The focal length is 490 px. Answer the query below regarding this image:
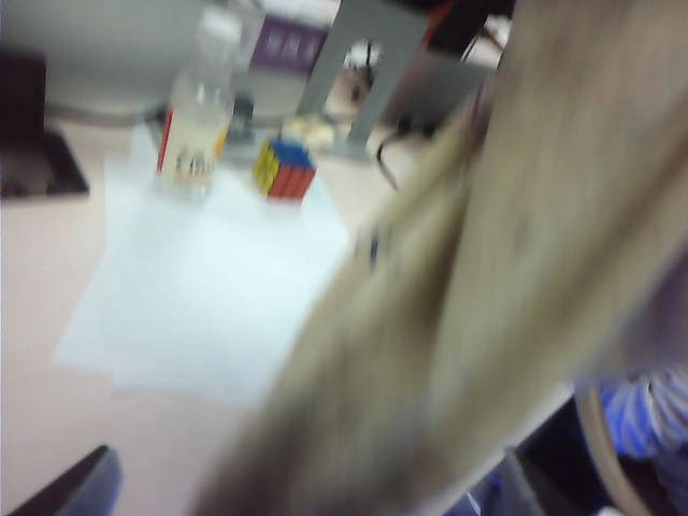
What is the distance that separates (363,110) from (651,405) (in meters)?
0.674

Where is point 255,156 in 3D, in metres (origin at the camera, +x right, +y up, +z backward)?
(-0.142, 0.150, -0.708)

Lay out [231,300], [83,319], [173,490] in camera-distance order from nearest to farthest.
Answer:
1. [173,490]
2. [83,319]
3. [231,300]

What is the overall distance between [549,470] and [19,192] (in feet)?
3.370

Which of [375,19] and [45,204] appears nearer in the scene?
[45,204]

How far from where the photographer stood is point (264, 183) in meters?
0.659

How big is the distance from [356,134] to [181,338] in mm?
547

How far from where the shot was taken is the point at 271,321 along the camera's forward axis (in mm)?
523

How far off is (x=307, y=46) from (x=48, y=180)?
40.2 cm

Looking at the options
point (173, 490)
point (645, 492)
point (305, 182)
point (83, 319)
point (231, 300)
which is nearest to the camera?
point (173, 490)

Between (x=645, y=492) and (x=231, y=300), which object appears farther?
(x=645, y=492)

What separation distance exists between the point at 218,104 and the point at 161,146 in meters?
0.085

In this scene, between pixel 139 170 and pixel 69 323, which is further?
pixel 139 170

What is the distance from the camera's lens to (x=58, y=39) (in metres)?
0.536

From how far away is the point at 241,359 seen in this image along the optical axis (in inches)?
18.67

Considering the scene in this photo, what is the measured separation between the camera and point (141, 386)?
413mm

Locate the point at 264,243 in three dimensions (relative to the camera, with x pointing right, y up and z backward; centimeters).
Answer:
(-10.9, 2.0, -60.0)

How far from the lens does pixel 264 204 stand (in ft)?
2.134

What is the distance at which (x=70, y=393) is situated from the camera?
0.383m

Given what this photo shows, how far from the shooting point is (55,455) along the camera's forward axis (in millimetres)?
350

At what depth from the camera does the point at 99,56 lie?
0.575 m

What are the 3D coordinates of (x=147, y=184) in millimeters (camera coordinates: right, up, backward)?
(-241, 88, -575)

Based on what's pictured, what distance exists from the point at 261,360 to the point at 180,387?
0.084 m
